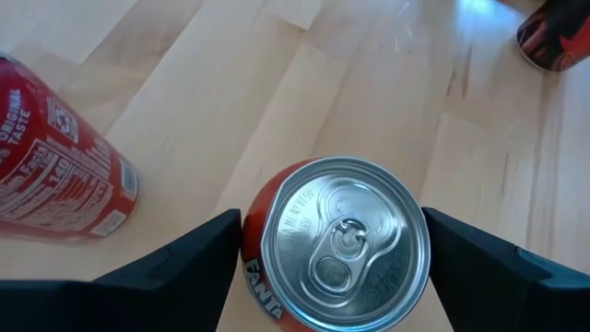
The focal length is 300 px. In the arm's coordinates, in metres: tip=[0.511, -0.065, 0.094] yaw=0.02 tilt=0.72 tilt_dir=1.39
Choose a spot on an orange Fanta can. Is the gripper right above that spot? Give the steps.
Orange Fanta can: at (346, 244)
Going straight down, the gripper lands at: (325, 221)
Offset right in the image ≈ 0.003 m
Offset up in the image ≈ -0.010 m
Image right, in the arm's axes = (cos(yaw), sin(yaw)) = (cos(0.02), sin(0.02)) = (1.000, 0.020)
Image up, in the arm's axes = (-sin(yaw), cos(yaw)) = (-0.020, 1.000)
Move = offset right · image right + offset up · image up = 0.003 · (1.000, 0.020) + (-0.010) · (-0.020, 1.000) = (0.003, -0.010) m
Goal = tip + move = (0.511, -0.065) + (0.003, -0.010) = (0.514, -0.075) m
Distance to move = √(0.003² + (-0.010)²) = 0.010 m
Lined up (within 0.02 m)? 0.010 < 0.02, so yes
